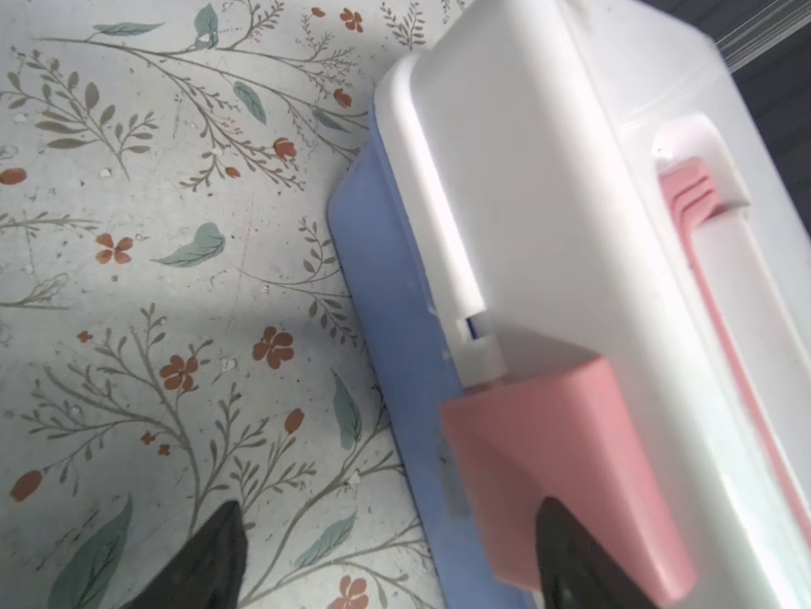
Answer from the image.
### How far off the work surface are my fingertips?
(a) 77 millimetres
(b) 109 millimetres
a

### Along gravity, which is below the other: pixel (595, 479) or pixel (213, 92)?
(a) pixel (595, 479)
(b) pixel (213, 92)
b

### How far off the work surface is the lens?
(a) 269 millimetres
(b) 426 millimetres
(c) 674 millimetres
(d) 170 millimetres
d

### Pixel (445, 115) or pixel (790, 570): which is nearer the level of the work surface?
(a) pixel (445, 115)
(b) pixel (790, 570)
a

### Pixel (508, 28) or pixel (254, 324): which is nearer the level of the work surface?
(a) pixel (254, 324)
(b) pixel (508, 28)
a

